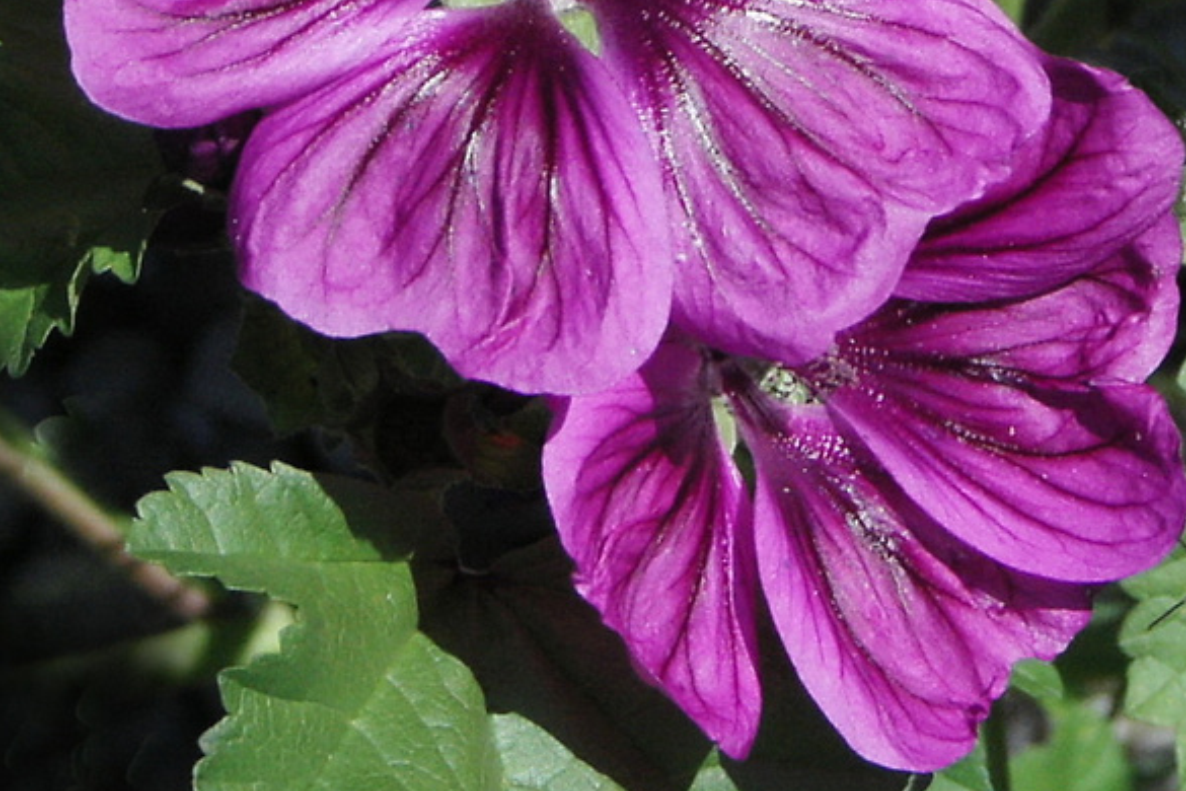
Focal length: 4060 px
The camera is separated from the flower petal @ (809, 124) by 21.7 centimeters.
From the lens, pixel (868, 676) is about 22.8 centimeters away.
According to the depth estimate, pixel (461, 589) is 24.5 centimeters from the camera.
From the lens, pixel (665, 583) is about 22.4 centimeters away.
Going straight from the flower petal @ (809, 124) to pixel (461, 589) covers 4.5 centimeters.
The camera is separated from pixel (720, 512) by 22.8 centimeters.
